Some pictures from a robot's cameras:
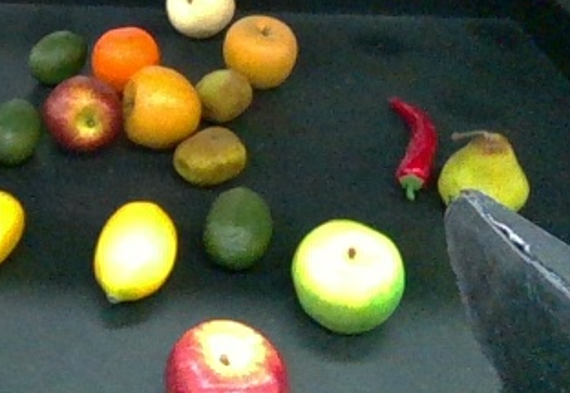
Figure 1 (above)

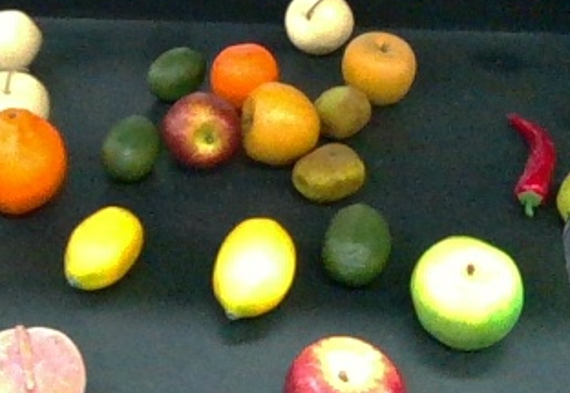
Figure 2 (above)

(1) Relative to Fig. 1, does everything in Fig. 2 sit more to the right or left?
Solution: Right
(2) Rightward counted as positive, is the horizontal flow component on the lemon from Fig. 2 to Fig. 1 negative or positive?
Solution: Negative
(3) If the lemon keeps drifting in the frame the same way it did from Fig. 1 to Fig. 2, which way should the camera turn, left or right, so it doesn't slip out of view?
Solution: Right
